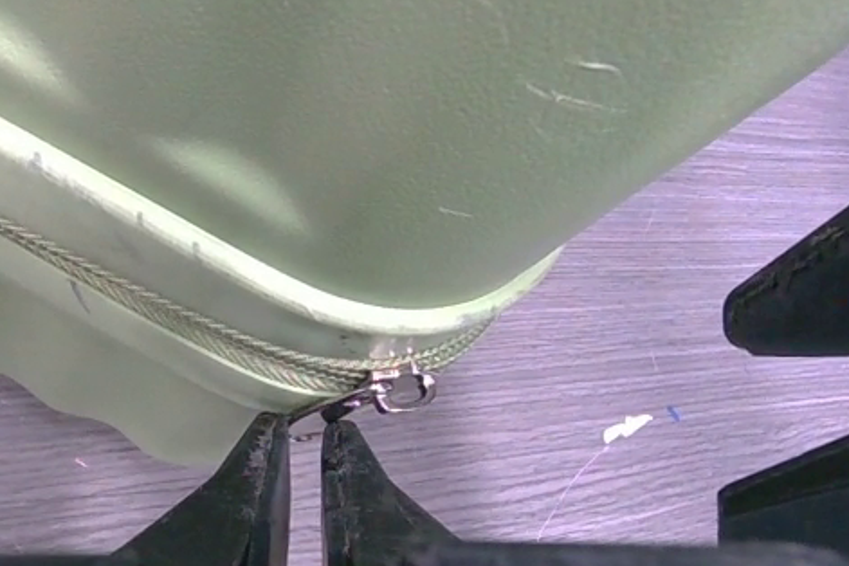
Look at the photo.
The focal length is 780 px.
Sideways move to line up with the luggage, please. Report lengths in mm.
15 millimeters to the left
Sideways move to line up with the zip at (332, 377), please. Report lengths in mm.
6 millimeters to the right
